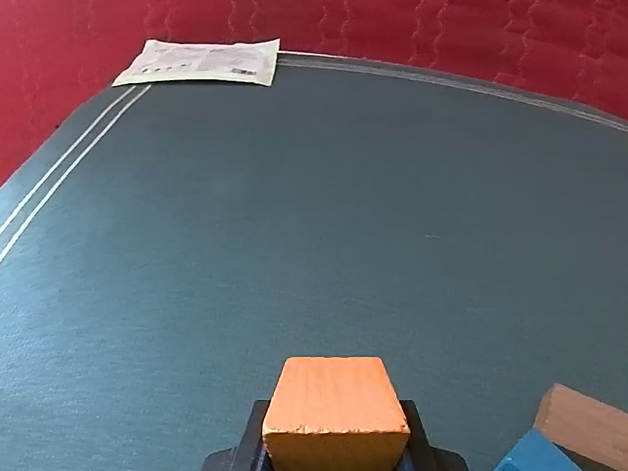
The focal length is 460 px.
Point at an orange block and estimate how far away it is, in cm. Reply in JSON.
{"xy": [334, 427], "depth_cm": 9.3}
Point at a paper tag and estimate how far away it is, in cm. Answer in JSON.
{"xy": [163, 59], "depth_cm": 38.4}
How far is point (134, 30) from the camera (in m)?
0.435
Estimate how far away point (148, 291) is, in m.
0.188
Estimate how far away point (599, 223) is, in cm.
27.3
